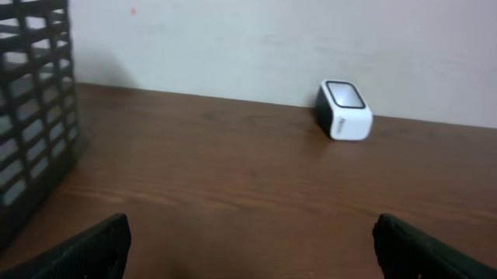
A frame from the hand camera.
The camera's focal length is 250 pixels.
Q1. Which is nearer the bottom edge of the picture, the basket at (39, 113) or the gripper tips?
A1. the gripper tips

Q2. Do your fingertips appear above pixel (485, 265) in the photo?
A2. yes

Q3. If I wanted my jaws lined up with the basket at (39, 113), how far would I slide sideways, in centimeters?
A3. left 20.8 cm

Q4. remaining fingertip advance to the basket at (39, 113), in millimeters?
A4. 160 mm

